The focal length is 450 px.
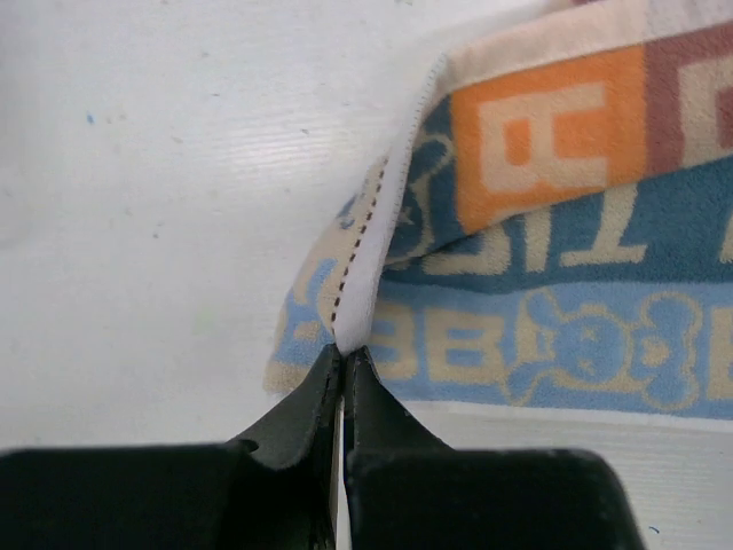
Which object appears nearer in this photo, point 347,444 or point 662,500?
point 347,444

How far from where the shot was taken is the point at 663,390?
0.633 ft

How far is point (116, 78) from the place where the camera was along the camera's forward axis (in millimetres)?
210

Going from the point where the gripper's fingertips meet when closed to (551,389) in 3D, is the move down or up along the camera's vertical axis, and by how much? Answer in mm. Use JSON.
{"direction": "down", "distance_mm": 26}

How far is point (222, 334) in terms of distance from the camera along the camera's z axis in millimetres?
231

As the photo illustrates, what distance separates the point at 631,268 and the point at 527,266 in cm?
4.4

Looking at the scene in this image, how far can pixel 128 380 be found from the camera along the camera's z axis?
0.824 ft

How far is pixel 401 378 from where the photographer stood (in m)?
0.216

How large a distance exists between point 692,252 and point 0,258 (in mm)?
344

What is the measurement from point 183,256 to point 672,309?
0.226 meters

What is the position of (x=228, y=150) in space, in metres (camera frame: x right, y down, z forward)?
(-0.068, -0.060, 0.207)

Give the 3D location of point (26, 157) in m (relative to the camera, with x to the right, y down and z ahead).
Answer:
(-0.181, -0.063, 0.230)

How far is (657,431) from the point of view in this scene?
198 millimetres

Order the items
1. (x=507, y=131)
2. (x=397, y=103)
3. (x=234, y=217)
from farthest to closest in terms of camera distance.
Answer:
(x=234, y=217) > (x=397, y=103) > (x=507, y=131)

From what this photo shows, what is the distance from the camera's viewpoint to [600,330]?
192 millimetres

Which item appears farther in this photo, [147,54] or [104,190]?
[104,190]

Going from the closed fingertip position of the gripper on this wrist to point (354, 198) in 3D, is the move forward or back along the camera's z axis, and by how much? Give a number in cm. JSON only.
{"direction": "forward", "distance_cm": 4.7}

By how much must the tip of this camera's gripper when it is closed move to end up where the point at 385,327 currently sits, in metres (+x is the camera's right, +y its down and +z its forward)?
(0.013, -0.002, 0.060)

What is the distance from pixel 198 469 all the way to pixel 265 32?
20.3cm

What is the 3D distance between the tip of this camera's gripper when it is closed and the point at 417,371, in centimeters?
7.5

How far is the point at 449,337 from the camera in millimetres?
207

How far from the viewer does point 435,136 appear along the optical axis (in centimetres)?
16.5

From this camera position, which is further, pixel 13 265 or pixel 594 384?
pixel 13 265

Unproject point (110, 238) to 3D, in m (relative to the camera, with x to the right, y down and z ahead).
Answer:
(-0.138, -0.021, 0.231)

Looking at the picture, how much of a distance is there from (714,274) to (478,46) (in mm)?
129

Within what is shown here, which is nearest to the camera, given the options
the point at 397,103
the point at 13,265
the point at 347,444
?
the point at 347,444

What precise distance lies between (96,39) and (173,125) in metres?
0.053
